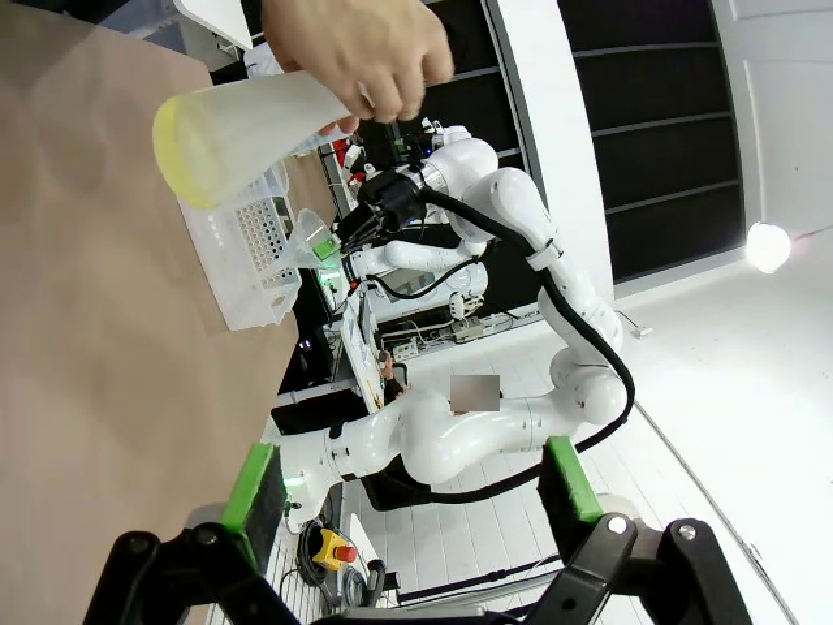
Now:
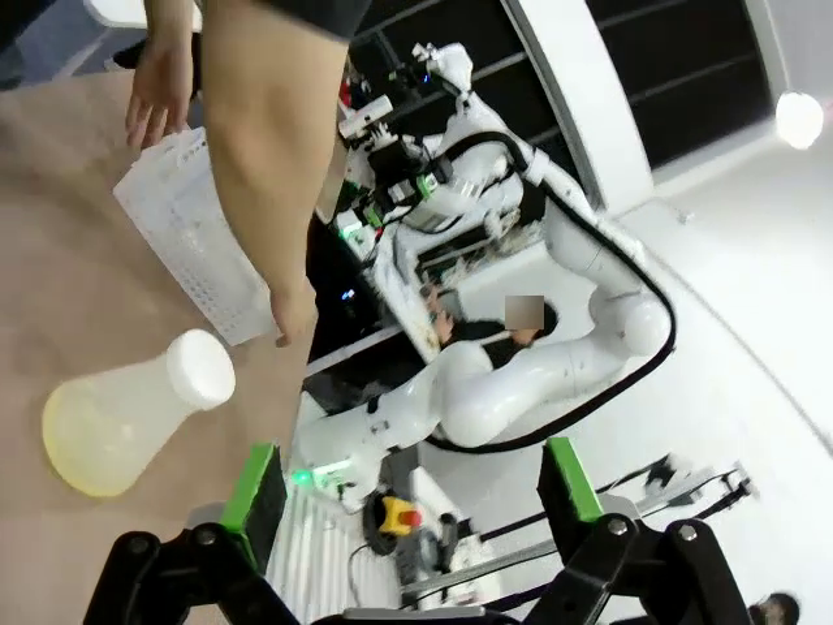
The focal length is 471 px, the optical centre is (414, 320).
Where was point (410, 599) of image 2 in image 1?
out of view
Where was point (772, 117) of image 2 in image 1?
[742, 244]
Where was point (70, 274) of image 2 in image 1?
[113, 210]
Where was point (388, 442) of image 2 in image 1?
[344, 468]
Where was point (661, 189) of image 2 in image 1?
[622, 302]
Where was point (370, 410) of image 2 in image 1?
[332, 435]
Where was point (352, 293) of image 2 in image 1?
[308, 345]
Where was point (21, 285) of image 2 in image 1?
[72, 199]
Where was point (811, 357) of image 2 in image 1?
[746, 473]
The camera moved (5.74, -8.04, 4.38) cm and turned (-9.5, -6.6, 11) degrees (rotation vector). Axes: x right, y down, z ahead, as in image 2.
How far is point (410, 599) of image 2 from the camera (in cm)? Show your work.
In image 1: out of view, so can't triangulate
Depth ≈ 92.4 cm
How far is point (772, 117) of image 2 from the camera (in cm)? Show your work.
In image 1: (742, 244)
Lens distortion: too large to triangulate
Depth ≈ 422.2 cm
